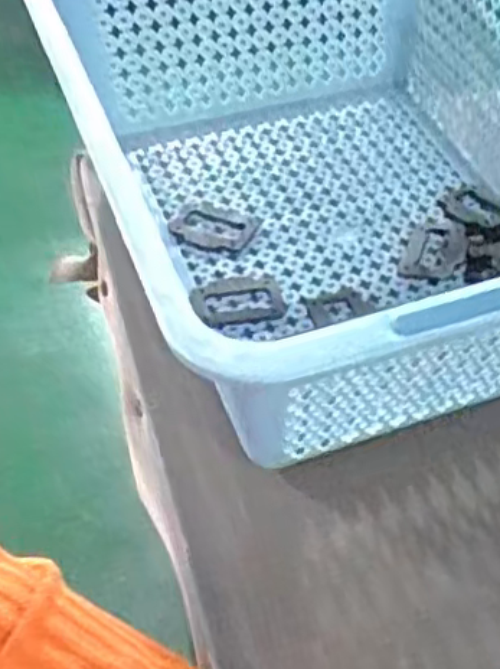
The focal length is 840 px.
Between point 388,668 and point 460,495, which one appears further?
point 460,495

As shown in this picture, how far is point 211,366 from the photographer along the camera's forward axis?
0.33 metres

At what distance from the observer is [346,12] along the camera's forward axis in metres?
0.69

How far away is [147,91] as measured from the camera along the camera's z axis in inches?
25.67

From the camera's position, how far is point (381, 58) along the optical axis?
0.70 metres

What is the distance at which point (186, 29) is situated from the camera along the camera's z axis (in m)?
0.64

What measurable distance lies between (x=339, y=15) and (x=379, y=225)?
20.9 cm

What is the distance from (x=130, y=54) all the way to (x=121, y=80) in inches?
0.75

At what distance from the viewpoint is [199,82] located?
0.66m

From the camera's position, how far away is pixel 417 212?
1.898 ft

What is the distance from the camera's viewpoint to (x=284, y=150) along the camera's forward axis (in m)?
0.63

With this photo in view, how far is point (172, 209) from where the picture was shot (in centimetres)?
58.8

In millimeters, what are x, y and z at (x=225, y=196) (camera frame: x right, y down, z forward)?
(-14, -93, 596)

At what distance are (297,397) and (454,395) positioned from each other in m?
0.11

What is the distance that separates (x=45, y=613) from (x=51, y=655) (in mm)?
15

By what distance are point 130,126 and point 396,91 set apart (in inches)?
8.40

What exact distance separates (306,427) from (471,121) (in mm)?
335

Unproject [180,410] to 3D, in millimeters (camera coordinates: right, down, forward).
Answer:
(-51, 60, 659)

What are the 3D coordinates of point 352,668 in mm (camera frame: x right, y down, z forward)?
(45, 146, 354)
